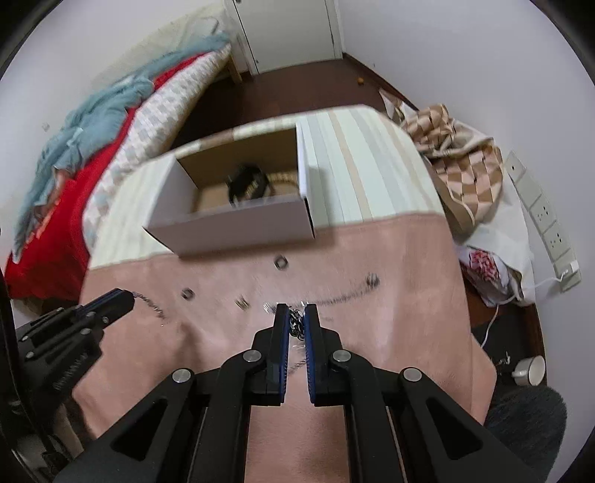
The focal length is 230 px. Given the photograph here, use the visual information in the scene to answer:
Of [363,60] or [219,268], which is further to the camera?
[363,60]

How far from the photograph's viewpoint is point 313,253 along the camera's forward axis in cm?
23.5

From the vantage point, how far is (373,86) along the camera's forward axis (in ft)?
4.050

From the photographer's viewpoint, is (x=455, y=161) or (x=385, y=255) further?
(x=455, y=161)

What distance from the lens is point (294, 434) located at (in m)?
0.156

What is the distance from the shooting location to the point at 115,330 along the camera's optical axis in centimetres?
23.4

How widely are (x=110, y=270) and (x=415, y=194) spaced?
46.4cm

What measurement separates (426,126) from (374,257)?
571 mm

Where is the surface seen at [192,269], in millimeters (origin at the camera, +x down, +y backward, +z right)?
(21, -254, -124)

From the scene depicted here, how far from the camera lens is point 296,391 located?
0.176m

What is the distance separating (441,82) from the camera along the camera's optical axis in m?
0.610

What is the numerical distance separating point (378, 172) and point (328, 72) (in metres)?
1.844

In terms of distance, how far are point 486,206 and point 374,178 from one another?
0.443m

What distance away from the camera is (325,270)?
0.224 metres

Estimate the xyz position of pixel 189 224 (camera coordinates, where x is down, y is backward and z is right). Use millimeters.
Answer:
(-27, -207, -105)

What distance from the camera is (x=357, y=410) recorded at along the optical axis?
1.86 inches

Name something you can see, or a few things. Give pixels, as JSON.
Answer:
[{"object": "heavy link bracelet", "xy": [295, 325]}, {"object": "thin necklace", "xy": [346, 294]}]
